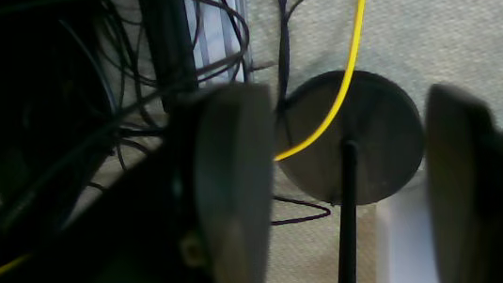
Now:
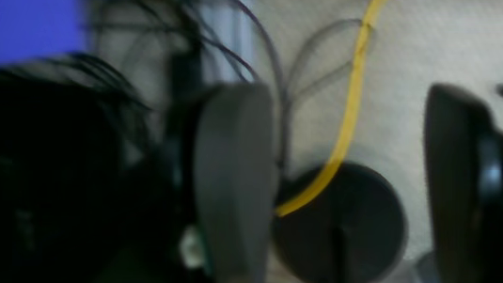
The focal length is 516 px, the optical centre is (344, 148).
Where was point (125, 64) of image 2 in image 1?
out of view
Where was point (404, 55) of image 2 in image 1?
out of view
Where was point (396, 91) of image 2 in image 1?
out of view
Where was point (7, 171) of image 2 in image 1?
out of view
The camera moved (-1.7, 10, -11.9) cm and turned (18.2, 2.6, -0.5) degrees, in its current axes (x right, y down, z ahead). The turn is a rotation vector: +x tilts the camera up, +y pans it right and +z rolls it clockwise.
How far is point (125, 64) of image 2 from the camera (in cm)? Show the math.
Same point in image 1: out of view, so can't triangulate
Depth by eye ~ 77.7 cm
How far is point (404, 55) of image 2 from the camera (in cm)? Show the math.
Same point in image 1: out of view, so can't triangulate
Depth by eye ~ 77.2 cm
